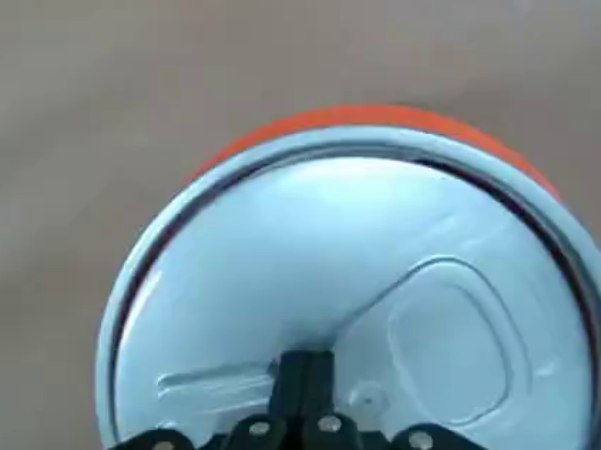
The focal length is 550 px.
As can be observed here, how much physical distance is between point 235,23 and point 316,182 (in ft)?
0.769

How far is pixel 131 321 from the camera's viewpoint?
6.64 inches

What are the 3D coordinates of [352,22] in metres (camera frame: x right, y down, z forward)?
(0.033, -0.130, 0.342)

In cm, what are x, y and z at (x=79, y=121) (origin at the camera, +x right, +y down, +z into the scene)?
(-14.8, -7.0, 37.6)

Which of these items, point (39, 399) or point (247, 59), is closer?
point (247, 59)

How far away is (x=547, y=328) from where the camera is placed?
154 millimetres

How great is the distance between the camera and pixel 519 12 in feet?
1.074

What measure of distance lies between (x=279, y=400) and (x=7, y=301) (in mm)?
343

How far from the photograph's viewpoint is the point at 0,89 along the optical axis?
379 millimetres

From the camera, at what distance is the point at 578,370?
0.155 metres

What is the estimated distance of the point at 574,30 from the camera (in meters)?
0.325

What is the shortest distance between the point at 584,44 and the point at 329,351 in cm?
27.9

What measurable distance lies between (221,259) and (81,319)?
27.6 cm

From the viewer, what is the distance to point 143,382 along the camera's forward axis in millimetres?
171

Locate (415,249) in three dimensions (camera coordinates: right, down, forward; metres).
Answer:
(0.033, 0.007, 0.155)

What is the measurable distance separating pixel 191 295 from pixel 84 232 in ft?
0.828

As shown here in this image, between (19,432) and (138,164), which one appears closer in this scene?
(138,164)

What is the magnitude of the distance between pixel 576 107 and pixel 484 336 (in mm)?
240

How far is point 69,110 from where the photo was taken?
1.233 ft

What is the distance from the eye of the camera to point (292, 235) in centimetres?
15.9

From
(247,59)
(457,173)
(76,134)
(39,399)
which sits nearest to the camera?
(457,173)

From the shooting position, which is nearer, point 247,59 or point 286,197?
point 286,197

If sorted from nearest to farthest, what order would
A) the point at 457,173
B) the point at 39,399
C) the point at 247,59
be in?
the point at 457,173, the point at 247,59, the point at 39,399
